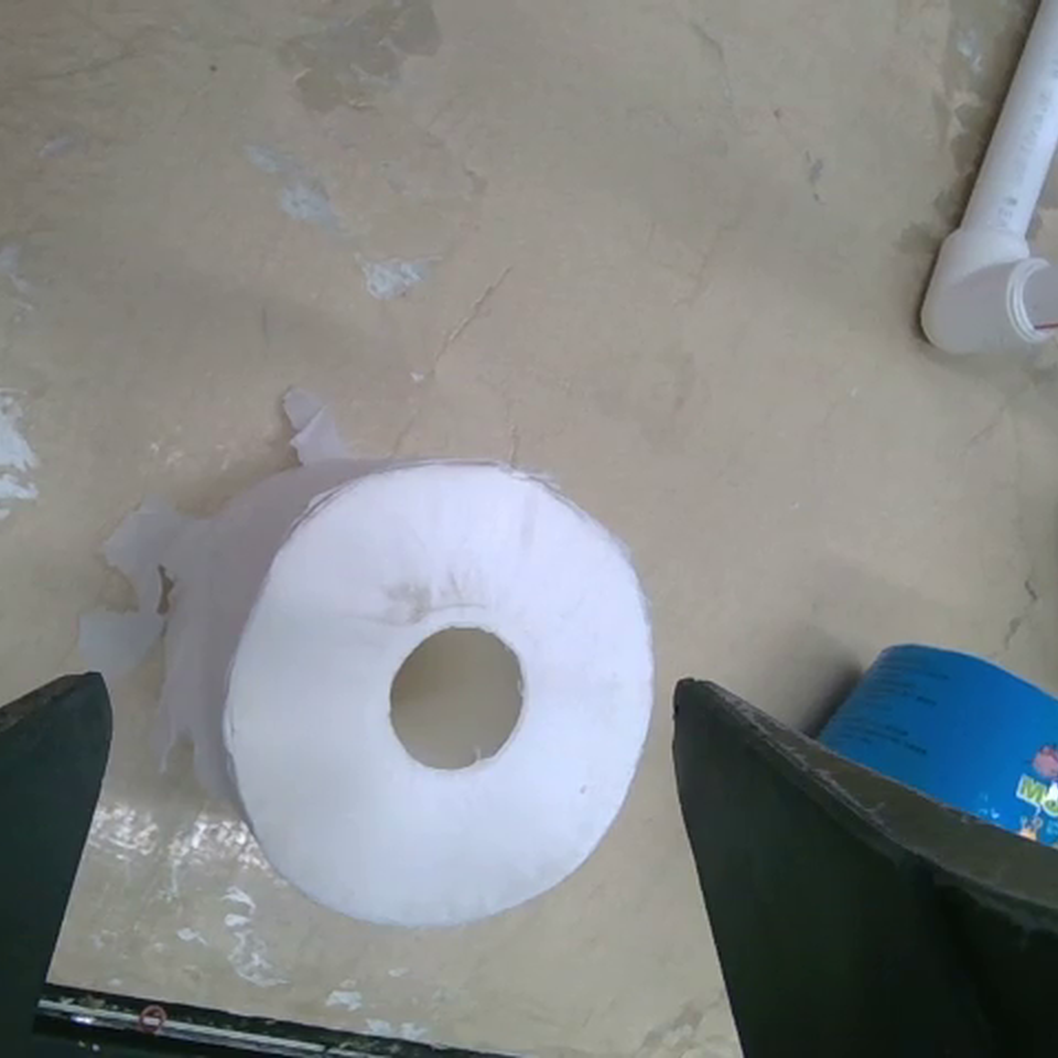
<question>In an upside-down mirrored copy of this picture, flipped only top to bottom, which half holds the bare white roll at x=362, y=556: right or left?</question>
<answer>left</answer>
<question>Would the bare white roll at x=362, y=556 mostly fit inside a crop of the image's left half?</question>
<answer>yes</answer>
